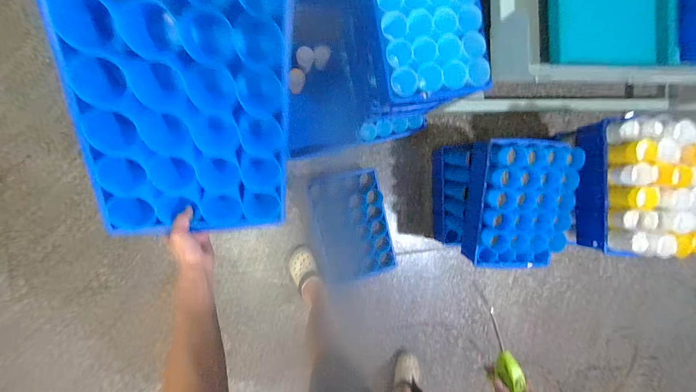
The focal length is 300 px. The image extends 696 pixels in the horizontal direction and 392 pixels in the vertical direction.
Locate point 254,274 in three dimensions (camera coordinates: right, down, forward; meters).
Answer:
(-0.357, 0.299, 1.156)

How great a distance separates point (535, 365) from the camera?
1.41m

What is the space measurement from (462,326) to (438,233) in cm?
45.0

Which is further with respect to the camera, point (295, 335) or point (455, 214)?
point (295, 335)

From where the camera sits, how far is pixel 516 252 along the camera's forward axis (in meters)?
0.95

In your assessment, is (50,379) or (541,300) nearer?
(50,379)

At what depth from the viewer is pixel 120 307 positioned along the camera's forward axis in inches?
42.81

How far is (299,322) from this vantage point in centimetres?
121.5

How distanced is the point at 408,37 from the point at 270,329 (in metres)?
1.11

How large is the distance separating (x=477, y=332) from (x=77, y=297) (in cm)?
154.9

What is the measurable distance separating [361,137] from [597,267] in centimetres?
127.8

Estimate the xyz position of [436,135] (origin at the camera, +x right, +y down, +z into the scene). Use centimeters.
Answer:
(37.0, -25.1, 126.0)

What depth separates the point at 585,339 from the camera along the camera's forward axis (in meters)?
1.45

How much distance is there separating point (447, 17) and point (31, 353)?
5.503 feet

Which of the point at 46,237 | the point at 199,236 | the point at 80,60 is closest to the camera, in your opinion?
the point at 80,60

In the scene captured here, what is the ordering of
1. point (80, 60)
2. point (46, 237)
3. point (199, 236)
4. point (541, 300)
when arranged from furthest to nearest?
1. point (541, 300)
2. point (46, 237)
3. point (199, 236)
4. point (80, 60)

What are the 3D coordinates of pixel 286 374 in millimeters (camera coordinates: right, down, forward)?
(-248, 716, 1214)

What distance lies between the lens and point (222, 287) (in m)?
1.13

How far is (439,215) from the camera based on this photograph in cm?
122.1

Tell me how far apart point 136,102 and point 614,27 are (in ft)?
3.44

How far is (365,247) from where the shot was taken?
3.795ft

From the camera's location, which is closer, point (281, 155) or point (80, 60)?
point (80, 60)

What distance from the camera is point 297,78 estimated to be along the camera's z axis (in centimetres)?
111.1
